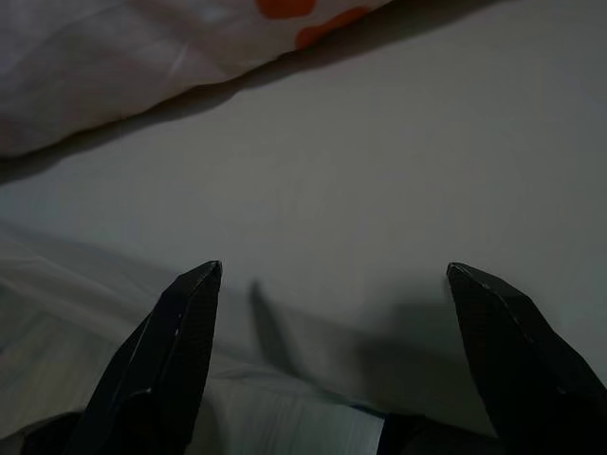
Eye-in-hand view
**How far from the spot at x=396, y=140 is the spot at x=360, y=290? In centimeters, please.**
6.7

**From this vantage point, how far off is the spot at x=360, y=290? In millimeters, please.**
139

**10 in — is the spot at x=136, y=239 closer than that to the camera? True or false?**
True

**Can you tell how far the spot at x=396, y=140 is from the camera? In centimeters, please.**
16.4

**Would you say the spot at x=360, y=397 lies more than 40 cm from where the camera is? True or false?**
False

